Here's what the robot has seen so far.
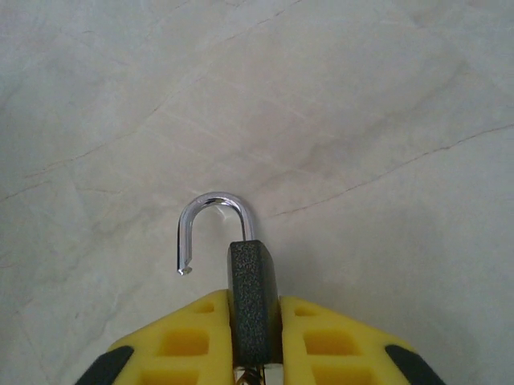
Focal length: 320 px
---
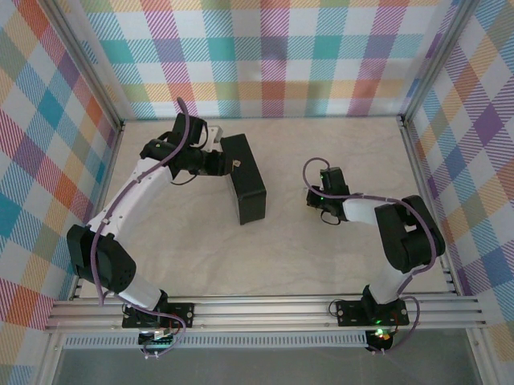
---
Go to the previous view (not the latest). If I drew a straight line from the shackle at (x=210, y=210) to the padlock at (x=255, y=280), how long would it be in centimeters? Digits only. 5.0
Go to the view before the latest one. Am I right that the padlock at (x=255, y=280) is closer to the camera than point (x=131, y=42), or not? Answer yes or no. Yes.
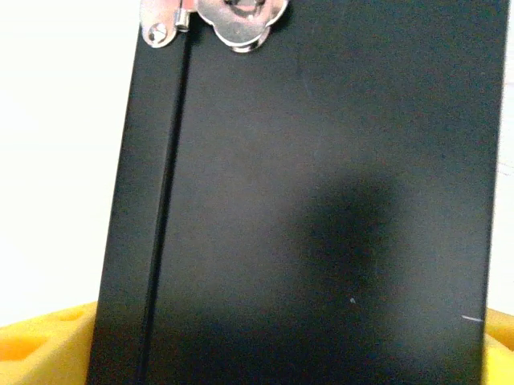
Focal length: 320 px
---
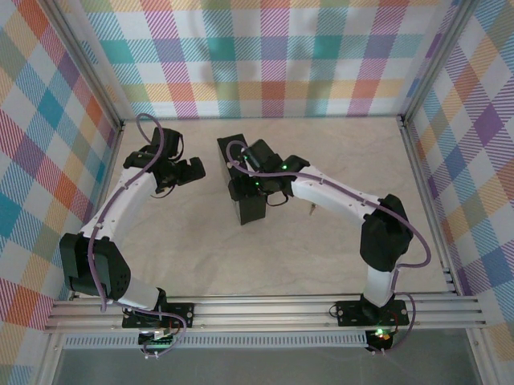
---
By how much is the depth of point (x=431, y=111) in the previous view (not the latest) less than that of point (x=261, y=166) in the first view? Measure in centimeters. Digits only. 5.2
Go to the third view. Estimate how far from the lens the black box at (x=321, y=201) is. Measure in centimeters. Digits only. 6.7
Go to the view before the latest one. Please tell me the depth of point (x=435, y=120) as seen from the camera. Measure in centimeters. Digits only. 6.3
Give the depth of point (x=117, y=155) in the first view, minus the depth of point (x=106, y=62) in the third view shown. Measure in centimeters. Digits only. -16.5
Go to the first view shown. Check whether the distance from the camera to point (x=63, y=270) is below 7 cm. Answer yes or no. No.
